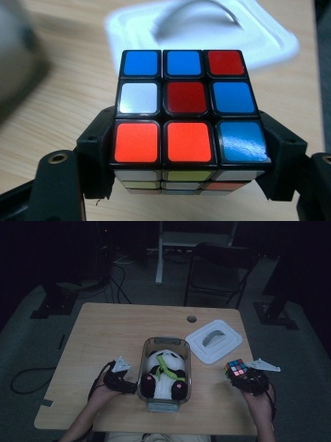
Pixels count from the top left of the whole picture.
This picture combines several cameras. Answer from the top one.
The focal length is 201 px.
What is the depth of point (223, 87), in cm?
8.6
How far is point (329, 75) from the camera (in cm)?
106.7
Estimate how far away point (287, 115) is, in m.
0.214
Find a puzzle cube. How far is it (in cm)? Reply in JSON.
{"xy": [187, 104], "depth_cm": 8.1}
